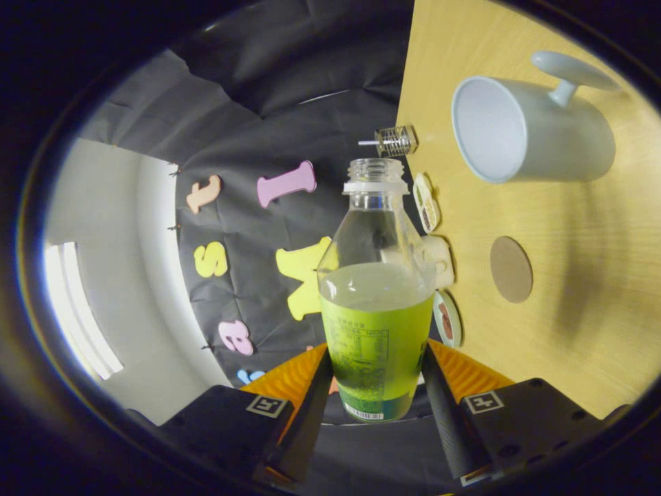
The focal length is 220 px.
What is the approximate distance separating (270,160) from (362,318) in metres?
1.02

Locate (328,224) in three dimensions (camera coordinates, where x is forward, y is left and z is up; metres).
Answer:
(0.882, 0.009, 0.105)

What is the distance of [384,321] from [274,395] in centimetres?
6.5

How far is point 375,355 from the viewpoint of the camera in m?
0.09

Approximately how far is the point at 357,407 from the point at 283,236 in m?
0.88

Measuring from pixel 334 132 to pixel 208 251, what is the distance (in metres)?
0.89

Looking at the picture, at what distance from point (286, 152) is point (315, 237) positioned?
0.47 metres

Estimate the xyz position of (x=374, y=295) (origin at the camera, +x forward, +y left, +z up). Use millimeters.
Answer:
(88, -17, -22)

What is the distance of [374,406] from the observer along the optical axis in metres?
0.10

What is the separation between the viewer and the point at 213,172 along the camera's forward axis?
3.310 ft

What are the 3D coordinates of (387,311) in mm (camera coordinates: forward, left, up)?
(86, -23, -30)

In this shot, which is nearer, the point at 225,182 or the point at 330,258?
the point at 330,258

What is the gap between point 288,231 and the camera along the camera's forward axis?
36.80 inches

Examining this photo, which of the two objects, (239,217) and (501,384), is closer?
(501,384)

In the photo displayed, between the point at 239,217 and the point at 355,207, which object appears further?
the point at 239,217

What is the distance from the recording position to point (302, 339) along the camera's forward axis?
0.94 metres

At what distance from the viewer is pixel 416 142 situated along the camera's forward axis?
494 mm

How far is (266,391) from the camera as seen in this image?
7.7 centimetres

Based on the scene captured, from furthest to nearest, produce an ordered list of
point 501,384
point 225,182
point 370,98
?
point 225,182 → point 370,98 → point 501,384

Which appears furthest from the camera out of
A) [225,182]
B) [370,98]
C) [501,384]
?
[225,182]

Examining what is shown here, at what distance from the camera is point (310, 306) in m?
0.93

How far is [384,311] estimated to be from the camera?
0.09 metres

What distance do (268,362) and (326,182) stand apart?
1.04 metres
